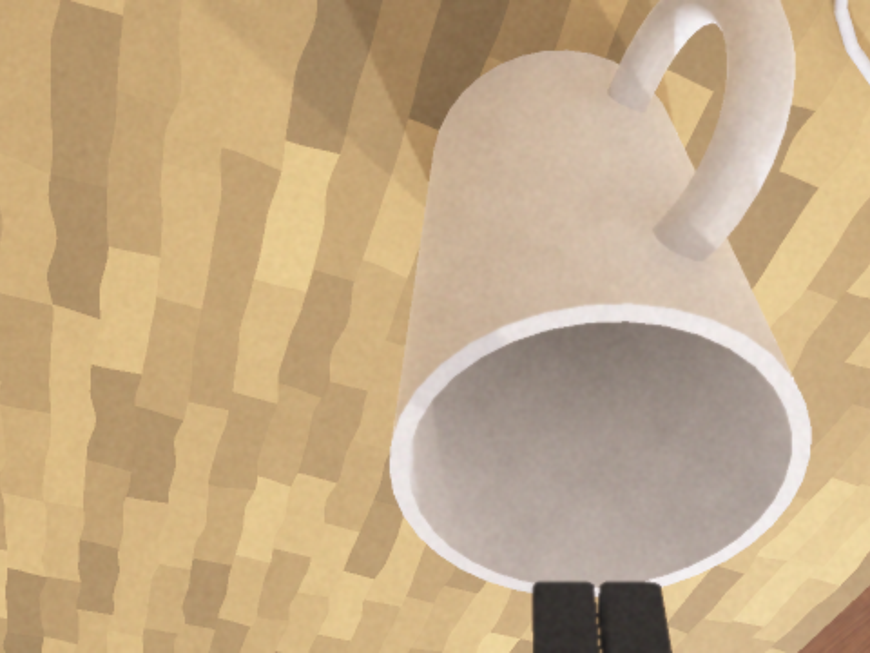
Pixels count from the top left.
Comparing the mug with the spot at (127, 545), the fingertips are nearer to the mug.
Distance from the fingertips to the spot at (265, 595): 0.264 meters.
The spot at (550, 423) lies ahead of the gripper tips, along the gripper axis, by 0.067 meters.
